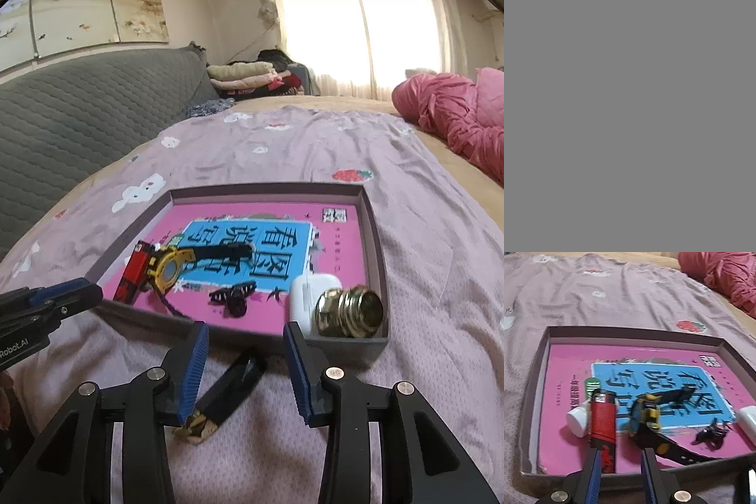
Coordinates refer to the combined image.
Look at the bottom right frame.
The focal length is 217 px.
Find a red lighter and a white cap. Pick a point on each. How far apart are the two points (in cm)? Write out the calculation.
Red lighter: at (603, 424), depth ≈ 17.3 cm
White cap: at (578, 422), depth ≈ 18.2 cm
Offset in the image plane ≈ 2.3 cm
Depth offset = 18.2 - 17.3 = 0.9 cm
Distance = √(offset in the image plane² + depth offset²) = √(2.3² + 0.9²) = 2.5 cm
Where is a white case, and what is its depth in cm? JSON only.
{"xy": [754, 426], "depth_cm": 21.3}
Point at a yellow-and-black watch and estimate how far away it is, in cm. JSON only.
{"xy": [647, 420], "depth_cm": 17.4}
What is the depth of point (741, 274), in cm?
73.0
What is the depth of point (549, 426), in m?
0.20
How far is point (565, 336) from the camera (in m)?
0.30
